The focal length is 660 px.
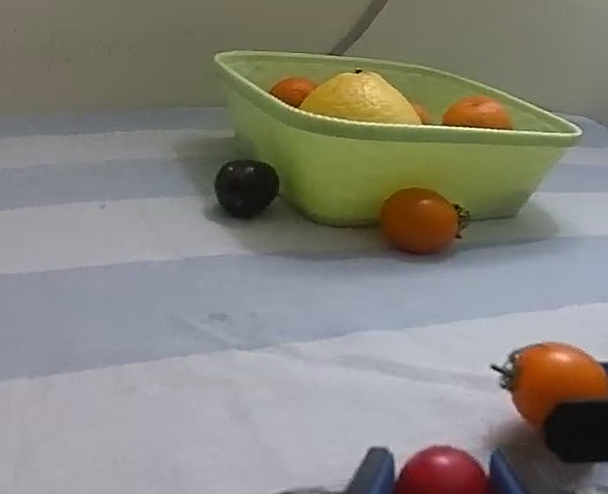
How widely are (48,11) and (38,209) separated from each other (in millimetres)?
203

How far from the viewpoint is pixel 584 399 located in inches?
6.28

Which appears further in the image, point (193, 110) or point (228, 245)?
point (193, 110)

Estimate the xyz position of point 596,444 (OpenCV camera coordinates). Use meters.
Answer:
(0.077, 0.052, 0.157)

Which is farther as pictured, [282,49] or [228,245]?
[282,49]

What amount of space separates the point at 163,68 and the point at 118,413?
13.94 inches

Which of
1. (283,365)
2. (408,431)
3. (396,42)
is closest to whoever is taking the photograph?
(408,431)

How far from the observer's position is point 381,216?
0.303 meters

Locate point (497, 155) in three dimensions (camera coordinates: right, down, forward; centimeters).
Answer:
(9.4, -4.6, 31.3)

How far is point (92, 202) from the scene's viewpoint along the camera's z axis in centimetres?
31.2

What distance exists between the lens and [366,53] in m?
0.547

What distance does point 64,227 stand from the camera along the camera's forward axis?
28.5cm

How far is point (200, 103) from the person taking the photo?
51.2 centimetres

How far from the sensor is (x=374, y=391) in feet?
0.690

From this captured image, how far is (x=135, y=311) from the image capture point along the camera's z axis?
23.5cm

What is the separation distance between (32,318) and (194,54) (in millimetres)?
317

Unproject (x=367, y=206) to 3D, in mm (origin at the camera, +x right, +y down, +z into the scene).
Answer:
(29, -19, 310)

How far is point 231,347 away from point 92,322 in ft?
0.171

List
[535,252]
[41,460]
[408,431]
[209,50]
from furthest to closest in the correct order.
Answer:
[209,50]
[535,252]
[408,431]
[41,460]

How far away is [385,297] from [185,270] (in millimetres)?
82

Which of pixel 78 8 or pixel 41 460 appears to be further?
pixel 78 8

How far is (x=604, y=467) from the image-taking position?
0.609 ft

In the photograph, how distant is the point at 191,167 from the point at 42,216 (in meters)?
0.099
